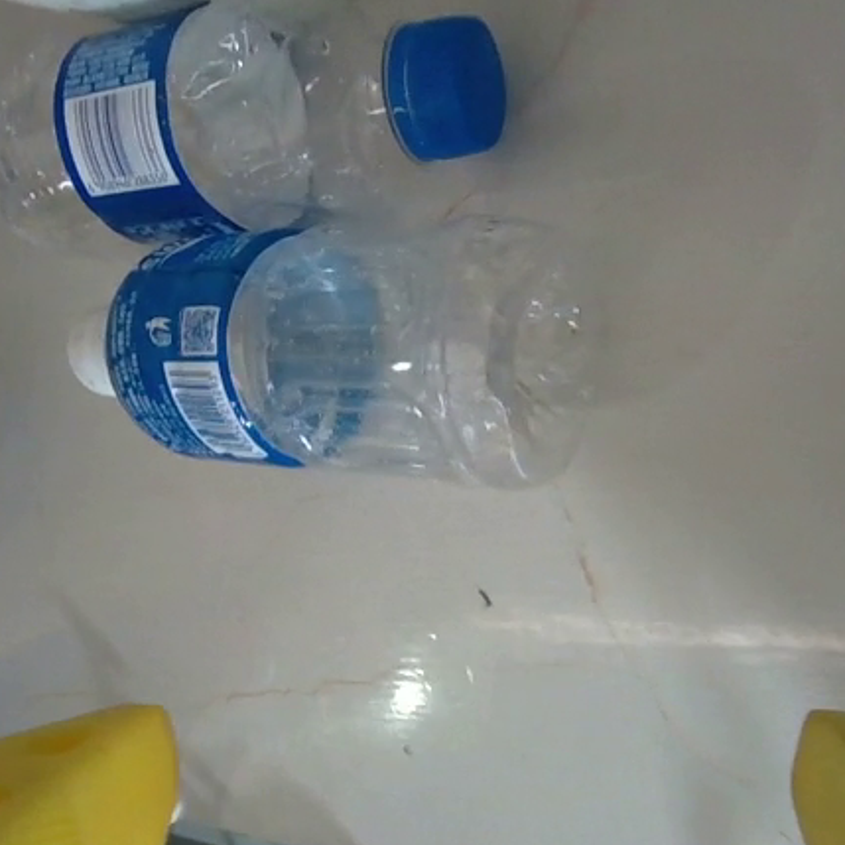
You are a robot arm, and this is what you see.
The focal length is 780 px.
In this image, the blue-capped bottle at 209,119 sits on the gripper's left.
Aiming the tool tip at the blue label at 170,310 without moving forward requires 3 inches to the left and 1 inch up.
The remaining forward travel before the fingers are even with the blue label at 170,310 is 5 inches.
